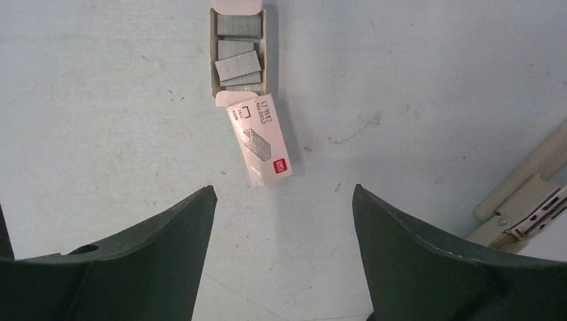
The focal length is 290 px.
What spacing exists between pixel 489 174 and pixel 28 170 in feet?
1.105

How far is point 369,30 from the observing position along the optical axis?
18.8 cm

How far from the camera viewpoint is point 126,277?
2.61 inches

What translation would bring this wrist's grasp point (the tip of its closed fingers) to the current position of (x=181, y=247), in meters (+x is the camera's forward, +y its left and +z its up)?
(-0.049, 0.035, -0.013)

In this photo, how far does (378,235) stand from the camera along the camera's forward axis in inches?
4.25

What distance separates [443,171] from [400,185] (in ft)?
0.111

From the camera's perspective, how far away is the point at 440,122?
207 millimetres

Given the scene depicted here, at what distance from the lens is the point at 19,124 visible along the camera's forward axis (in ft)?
0.625

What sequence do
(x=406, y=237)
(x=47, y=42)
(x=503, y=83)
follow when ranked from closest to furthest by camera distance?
(x=406, y=237), (x=47, y=42), (x=503, y=83)

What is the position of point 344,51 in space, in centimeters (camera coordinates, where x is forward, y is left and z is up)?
(19.0, -3.9, 7.2)

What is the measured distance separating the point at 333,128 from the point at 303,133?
22mm

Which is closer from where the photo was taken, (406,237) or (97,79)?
(406,237)

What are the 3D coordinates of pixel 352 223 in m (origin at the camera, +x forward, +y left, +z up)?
(0.223, -0.051, -0.048)

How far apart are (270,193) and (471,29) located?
0.581 ft

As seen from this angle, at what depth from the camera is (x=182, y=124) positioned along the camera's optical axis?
0.197 metres

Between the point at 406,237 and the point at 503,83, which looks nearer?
the point at 406,237

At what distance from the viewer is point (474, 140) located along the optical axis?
0.211 m

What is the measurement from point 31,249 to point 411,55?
1.013 ft

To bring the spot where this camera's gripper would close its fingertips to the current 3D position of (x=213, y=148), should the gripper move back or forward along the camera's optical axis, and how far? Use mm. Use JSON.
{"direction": "forward", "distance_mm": 53}

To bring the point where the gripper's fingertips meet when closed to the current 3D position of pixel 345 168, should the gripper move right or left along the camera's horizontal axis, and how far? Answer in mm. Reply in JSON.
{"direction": "right", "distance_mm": 45}

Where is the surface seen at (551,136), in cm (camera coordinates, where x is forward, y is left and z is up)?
(21.3, -19.8, 1.8)

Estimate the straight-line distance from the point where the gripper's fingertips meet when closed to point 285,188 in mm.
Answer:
64

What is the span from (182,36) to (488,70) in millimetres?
208

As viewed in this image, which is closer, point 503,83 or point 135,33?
point 135,33

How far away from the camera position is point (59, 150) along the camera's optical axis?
197 millimetres

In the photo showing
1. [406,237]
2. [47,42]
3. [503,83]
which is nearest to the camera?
[406,237]

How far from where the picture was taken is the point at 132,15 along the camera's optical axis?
178 mm
